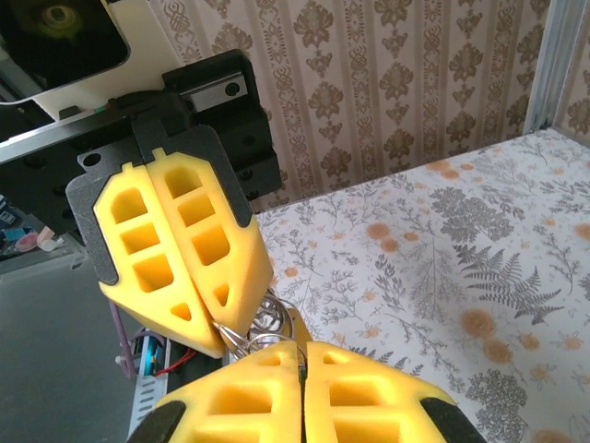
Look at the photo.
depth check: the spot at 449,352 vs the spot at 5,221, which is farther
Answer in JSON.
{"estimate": "spot at 5,221"}

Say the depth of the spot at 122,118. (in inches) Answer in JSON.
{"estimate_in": 5.0}

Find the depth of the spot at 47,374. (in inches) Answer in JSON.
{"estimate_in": 20.7}

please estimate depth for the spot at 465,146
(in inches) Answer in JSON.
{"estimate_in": 32.0}

